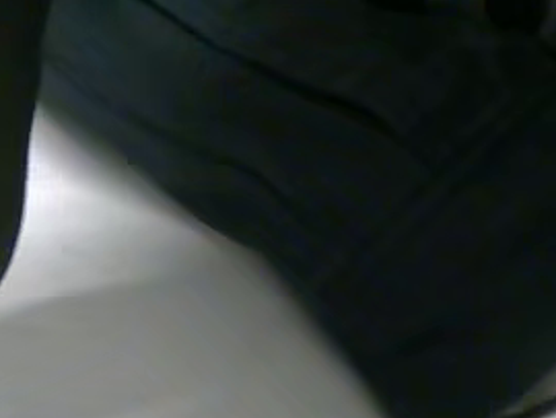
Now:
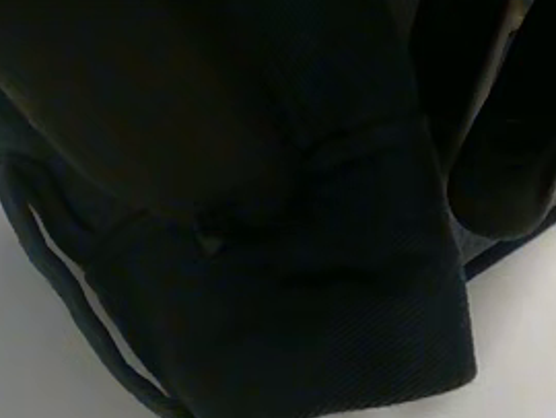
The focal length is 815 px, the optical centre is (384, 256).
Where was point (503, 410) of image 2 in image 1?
out of view
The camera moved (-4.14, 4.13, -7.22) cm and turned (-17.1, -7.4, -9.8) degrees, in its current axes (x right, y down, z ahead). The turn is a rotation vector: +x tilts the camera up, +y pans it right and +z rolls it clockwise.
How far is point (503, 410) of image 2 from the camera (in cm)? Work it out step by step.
In image 1: out of view, so can't triangulate
Depth by eye ≈ 17.6 cm
